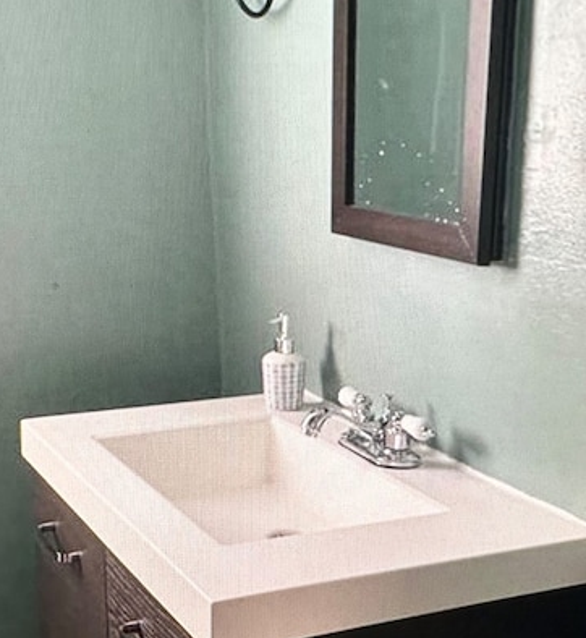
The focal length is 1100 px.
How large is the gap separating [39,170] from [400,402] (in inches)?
32.6

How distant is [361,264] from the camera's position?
167 centimetres

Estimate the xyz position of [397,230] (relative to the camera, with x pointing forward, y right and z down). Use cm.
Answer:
(151, 15, -12)

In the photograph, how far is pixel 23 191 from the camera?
6.56 feet

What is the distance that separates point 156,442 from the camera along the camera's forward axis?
1693mm

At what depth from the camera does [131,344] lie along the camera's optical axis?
2.14 metres

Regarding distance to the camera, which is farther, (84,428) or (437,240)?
(84,428)

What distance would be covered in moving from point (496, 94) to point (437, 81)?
13cm

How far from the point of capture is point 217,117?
6.82ft

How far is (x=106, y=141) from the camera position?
2022mm

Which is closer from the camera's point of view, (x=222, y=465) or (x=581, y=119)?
(x=581, y=119)

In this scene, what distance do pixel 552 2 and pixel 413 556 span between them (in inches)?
25.2

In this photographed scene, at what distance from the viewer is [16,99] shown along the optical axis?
6.39ft

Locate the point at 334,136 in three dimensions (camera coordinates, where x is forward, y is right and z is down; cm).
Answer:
(165, 6, -28)

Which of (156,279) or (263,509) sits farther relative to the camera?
(156,279)

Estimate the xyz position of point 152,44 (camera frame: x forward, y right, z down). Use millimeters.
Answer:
(2010, -257, -504)

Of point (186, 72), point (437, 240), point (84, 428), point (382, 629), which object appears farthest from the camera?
point (186, 72)

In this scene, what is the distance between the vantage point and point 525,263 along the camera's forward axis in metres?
1.31

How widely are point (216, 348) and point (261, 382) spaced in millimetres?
196

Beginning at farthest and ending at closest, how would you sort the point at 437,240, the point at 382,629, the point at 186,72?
the point at 186,72
the point at 437,240
the point at 382,629

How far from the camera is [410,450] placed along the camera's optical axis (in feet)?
4.91

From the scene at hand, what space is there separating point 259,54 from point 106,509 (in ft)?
2.92

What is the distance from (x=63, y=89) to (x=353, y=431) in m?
0.85
